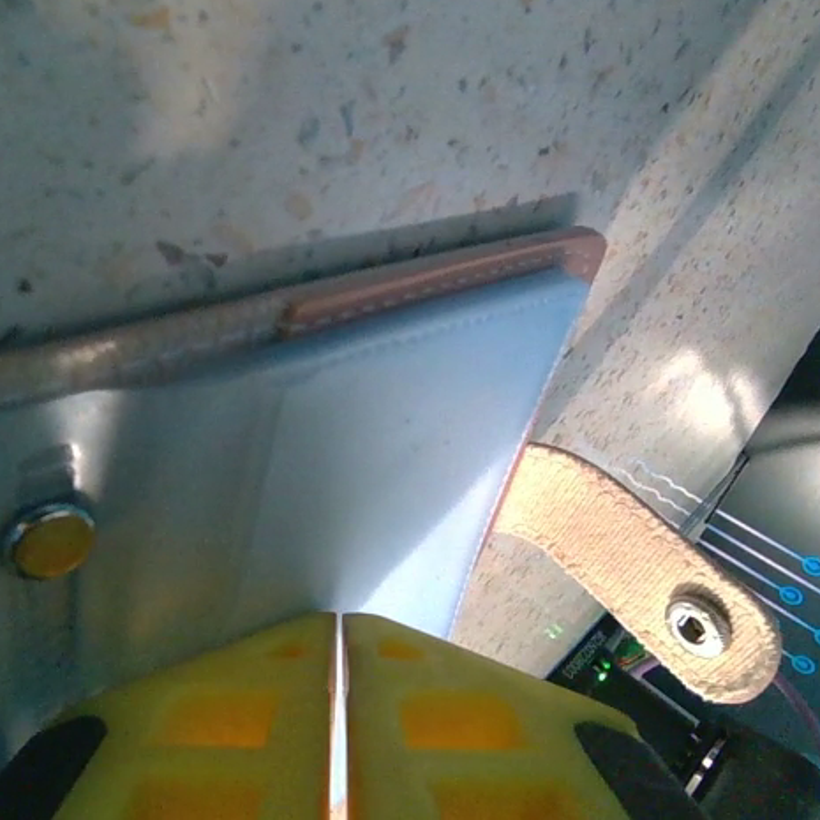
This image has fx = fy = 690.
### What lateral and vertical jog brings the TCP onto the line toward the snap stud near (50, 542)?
left by 22 mm, then up by 40 mm

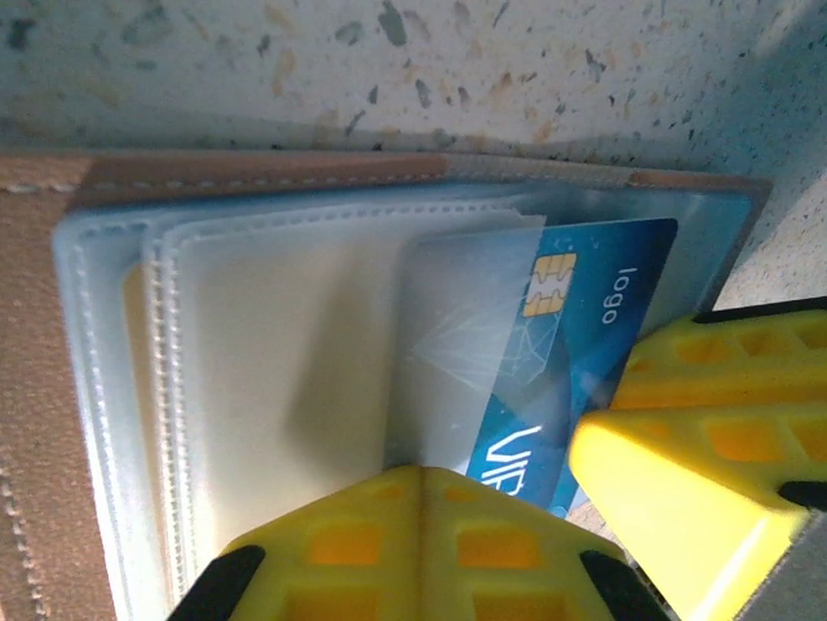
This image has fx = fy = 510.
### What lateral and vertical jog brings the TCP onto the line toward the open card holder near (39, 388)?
left by 39 mm, then up by 43 mm

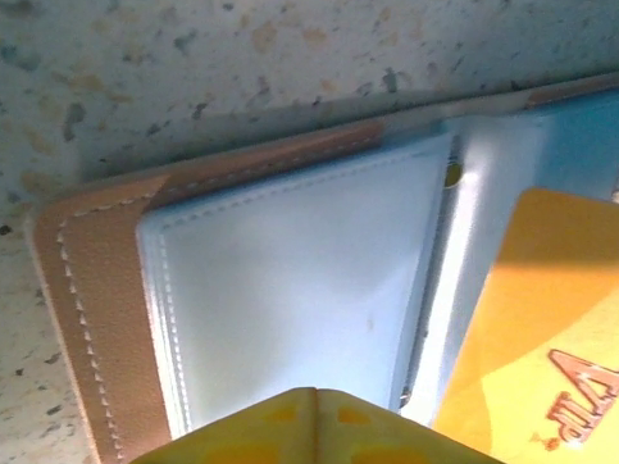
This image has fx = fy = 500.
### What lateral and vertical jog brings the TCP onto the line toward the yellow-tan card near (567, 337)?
right by 50 mm, then up by 9 mm

